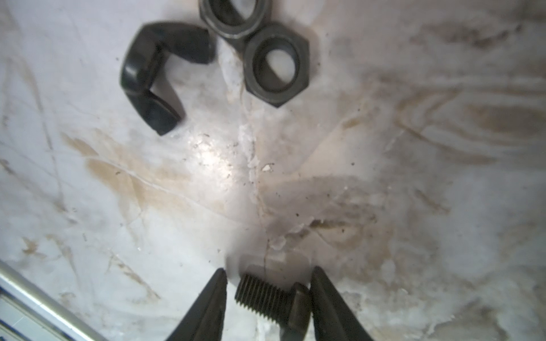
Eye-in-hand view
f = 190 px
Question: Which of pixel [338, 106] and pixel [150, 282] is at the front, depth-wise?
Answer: Pixel [338, 106]

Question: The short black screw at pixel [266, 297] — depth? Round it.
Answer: 9 cm

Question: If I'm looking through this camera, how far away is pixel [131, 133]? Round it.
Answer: 8 cm

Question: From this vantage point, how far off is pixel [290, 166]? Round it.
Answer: 8 cm

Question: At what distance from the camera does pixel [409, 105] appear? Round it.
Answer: 7 cm

